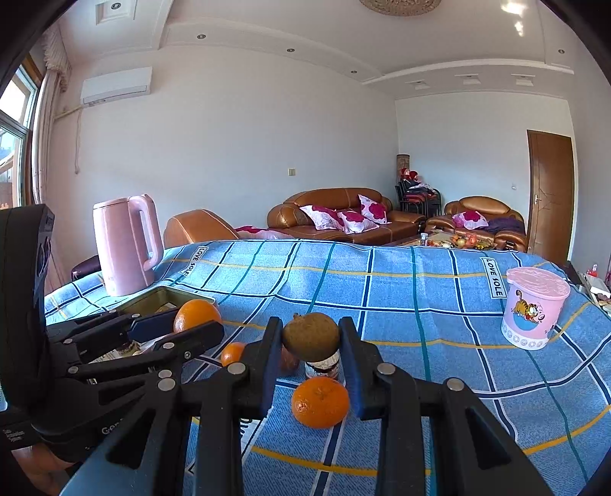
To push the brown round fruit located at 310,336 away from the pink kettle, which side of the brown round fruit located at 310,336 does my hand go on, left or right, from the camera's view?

Left

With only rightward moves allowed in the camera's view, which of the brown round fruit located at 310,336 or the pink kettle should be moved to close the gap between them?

The pink kettle

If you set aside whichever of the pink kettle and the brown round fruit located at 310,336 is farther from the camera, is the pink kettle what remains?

No

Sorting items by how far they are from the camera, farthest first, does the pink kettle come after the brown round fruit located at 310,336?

No

